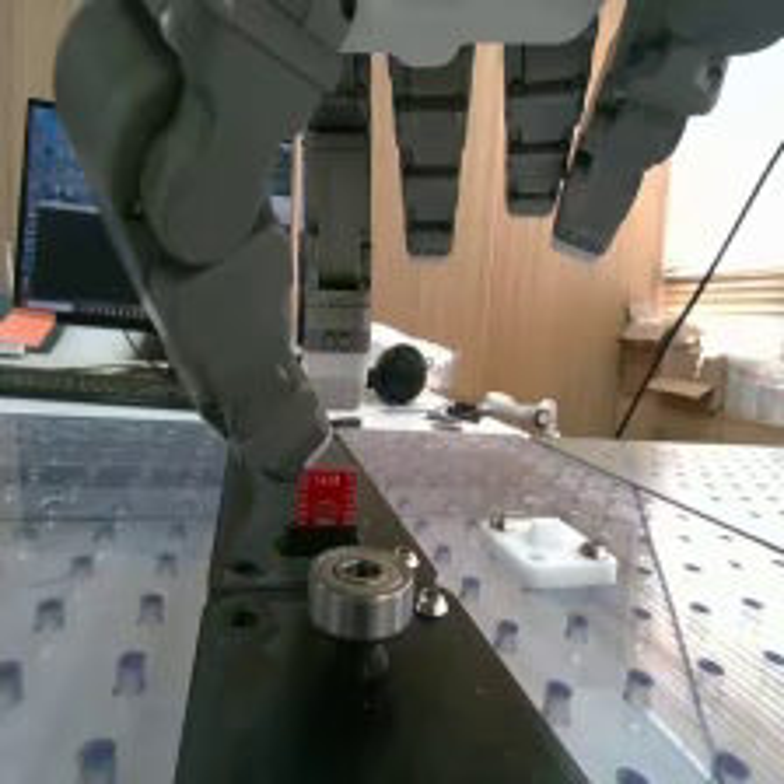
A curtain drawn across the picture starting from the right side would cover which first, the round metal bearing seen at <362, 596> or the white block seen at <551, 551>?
The white block.
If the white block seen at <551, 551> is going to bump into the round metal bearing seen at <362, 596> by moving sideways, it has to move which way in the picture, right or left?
Left.
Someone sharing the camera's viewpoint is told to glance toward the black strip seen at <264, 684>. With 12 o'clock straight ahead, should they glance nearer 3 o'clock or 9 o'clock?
9 o'clock.
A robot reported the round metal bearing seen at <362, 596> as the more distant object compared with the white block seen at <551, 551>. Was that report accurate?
No.
